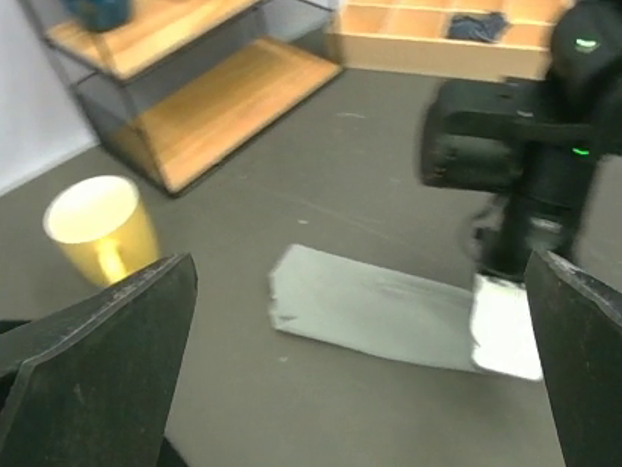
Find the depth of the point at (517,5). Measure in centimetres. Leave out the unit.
79.7
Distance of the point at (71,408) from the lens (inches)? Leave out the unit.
3.7
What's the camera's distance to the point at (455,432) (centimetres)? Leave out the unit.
46.8
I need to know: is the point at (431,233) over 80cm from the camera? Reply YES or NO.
NO
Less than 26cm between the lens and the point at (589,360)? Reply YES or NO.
YES
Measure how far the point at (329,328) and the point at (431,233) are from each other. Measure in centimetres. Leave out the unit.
14.6
